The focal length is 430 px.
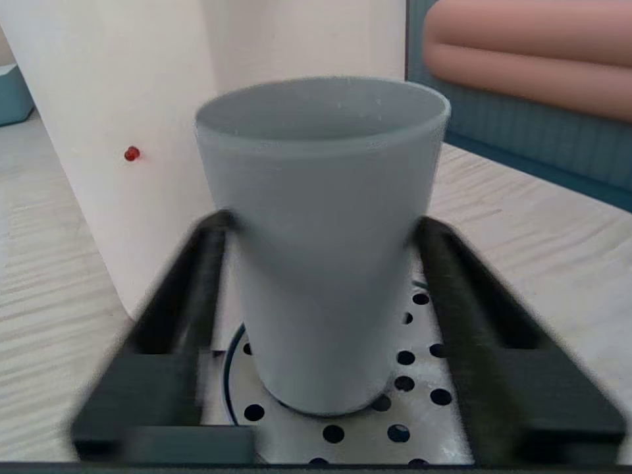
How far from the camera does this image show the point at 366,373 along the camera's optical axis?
15.9cm

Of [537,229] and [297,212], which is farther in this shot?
[537,229]

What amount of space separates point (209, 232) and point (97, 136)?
0.100 meters

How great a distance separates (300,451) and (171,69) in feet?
0.508

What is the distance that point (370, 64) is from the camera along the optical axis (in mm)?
201

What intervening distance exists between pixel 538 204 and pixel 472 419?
35.2cm

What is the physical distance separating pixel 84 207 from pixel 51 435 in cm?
12.1

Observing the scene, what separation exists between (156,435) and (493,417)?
0.058 metres

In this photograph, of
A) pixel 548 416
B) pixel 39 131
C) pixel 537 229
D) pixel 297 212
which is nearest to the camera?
pixel 548 416

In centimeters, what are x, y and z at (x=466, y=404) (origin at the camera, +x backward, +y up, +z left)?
(-8.9, -3.4, -3.0)

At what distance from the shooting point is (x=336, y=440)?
16.9 centimetres

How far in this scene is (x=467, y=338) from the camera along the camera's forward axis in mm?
90

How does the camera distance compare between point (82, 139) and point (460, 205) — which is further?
point (460, 205)

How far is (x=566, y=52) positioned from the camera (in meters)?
0.968

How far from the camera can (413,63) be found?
1413mm

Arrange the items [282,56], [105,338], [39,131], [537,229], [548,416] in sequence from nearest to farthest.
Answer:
[548,416], [282,56], [105,338], [537,229], [39,131]

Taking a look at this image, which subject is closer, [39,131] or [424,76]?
[39,131]

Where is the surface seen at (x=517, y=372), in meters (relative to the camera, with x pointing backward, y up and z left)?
(-0.079, -0.024, -0.035)

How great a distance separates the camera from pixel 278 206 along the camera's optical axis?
112 millimetres

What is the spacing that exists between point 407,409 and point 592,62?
40.19 inches

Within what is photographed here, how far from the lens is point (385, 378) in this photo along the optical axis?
0.587 ft

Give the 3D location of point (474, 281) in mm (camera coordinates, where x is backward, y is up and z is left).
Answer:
(-106, -11, -37)

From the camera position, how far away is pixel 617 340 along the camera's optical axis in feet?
0.886
